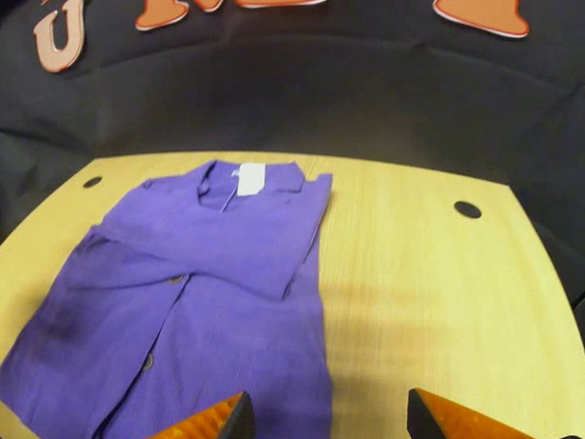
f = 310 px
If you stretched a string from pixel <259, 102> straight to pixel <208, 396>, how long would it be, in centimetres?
The real-world distance between pixel <259, 102> and pixel <208, 396> is approximately 57.1 cm.
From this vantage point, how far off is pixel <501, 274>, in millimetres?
From the viewpoint of this photo, pixel <501, 274> is 374 mm away.
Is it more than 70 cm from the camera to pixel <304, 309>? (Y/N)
N
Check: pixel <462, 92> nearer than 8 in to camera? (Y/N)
N
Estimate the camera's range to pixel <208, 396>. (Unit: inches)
Looking through the camera, pixel <208, 396> is about 9.1 in away.
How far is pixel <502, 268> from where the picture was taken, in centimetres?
The z-distance from the camera to pixel <502, 268> is 38.6 cm.
